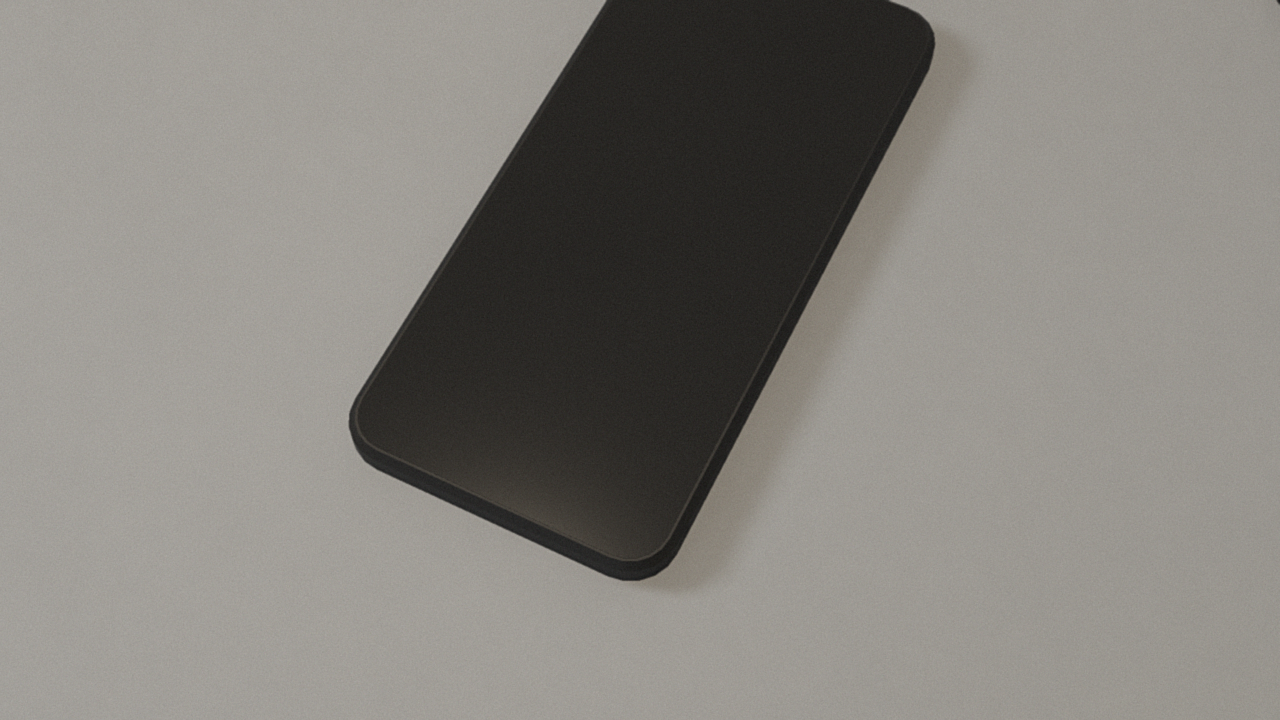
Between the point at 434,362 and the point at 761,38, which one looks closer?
the point at 434,362

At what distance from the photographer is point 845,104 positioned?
1.277 feet

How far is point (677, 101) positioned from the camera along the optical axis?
1.281ft

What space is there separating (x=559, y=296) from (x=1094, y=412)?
109mm

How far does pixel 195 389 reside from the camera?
14.57 inches

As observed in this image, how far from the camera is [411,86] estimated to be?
1.326ft

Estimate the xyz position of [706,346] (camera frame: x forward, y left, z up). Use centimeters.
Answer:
(36.3, -1.3, 0.3)

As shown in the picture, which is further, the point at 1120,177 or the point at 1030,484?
the point at 1120,177

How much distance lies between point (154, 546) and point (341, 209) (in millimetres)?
82

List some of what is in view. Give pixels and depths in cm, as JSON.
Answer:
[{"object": "phone", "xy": [641, 269], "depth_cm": 37.1}]

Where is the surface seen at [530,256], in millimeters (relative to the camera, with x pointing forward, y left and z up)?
(373, 22, 21)

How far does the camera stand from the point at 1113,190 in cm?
38.8

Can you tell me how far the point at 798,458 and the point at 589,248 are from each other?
6.1 centimetres

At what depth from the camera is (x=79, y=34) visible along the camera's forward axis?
1.354 ft

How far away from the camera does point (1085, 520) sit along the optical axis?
353 mm

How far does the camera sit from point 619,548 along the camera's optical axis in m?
0.34

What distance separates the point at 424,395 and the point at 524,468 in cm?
2.6

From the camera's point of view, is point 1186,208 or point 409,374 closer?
point 409,374
